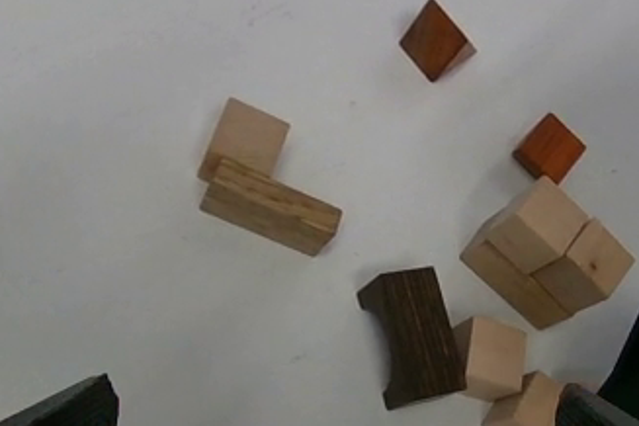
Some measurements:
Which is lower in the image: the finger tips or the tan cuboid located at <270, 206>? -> the finger tips
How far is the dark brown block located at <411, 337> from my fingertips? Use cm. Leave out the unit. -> 19.8
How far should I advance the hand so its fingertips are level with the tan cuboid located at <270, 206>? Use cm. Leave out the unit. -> 16.6
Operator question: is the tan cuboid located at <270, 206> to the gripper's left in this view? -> yes
